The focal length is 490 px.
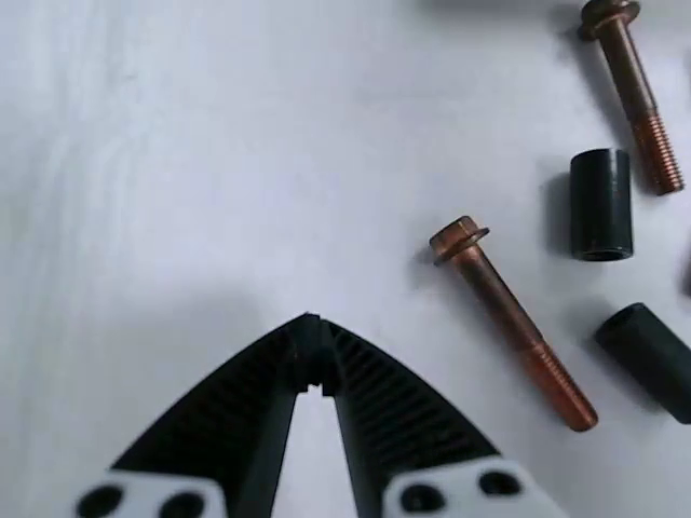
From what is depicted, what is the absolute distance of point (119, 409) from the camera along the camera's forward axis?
0.157 m

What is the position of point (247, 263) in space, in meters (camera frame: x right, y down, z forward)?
(-0.034, 0.002, 0.168)

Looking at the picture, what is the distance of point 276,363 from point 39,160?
134 millimetres

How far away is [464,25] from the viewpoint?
18.9 centimetres

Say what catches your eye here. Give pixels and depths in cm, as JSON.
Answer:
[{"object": "loose bolt", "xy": [510, 325], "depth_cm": 15.1}]

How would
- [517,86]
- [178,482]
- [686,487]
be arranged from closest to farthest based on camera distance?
[178,482] < [686,487] < [517,86]

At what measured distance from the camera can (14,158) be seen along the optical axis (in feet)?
0.595

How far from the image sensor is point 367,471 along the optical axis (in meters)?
0.083

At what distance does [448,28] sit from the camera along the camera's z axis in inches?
7.45

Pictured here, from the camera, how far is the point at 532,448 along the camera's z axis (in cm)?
15.1

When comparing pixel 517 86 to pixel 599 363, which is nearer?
pixel 599 363

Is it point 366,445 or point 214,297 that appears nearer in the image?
point 366,445

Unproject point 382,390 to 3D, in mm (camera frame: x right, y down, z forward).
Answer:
(8, 28, 102)

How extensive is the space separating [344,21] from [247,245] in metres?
0.097

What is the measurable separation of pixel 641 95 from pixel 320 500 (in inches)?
6.72

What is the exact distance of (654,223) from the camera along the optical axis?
16.7 cm

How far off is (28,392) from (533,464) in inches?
6.40

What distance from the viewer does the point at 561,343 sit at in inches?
6.22
